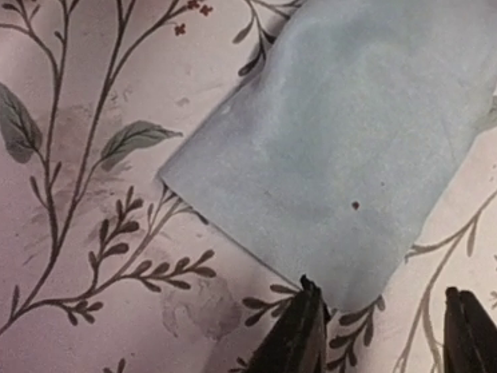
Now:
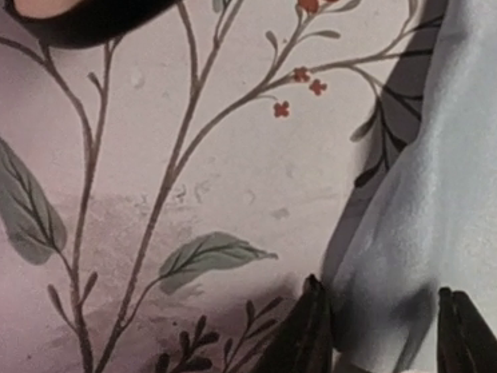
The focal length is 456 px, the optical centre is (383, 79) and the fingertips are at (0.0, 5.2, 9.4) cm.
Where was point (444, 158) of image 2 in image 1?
[297, 49]
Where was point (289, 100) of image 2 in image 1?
[185, 23]
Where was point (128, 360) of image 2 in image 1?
[81, 227]
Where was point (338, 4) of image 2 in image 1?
out of view
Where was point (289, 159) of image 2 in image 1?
[187, 63]
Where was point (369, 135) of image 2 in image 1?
[248, 37]
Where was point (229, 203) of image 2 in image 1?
[146, 99]
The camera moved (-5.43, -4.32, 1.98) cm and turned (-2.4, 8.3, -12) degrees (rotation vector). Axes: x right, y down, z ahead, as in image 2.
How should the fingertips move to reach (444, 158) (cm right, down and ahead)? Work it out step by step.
Match in image 1: (297, 49)
Lens distortion: small
Corrected for the turn = (297, 49) rotated by (2.4, -8.3, 12) degrees = (237, 3)
Parallax in x = 237 - 444 = -207 px
Pixels from centre = 237 - 383 = -146 px
Depth = (focal length * move right - pixels from centre * move ahead) / parallax = (456 * (-5.43) - (-146) * 1.98) / (-207) = (-2476.08 - (-289.08)) / (-207) = -2187 / (-207) = 10.6 cm
Right of the camera = (x - centre x) * depth / focal length = (444 - 383) * 10.6 / 456 = 1.4 cm
Down from the camera = (y - centre y) * depth / focal length = (158 - 79) * 10.6 / 456 = 1.8 cm
From the fingertips = (right, down, depth) - fingertips = (1.4, 1.8, 10.6) - (0.0, 5.2, 9.4) = (1.4, -3.4, 1.2) cm
If I closed now, would that point be between the fingertips? no
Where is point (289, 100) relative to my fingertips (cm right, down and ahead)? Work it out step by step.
Match in image 1: (185, 23)
Lens distortion: too large to triangulate
Depth by eye: about 10.5 cm
Right of the camera = (x - centre x) * depth / focal length = (289 - 383) * 10.5 / 456 = -2.2 cm
Down from the camera = (y - centre y) * depth / focal length = (100 - 79) * 10.5 / 456 = 0.5 cm
From the fingertips = (right, down, depth) - fingertips = (-2.2, 0.5, 10.5) - (0.0, 5.2, 9.4) = (-2.2, -4.7, 1.1) cm
If I closed now, would that point be between the fingertips? no
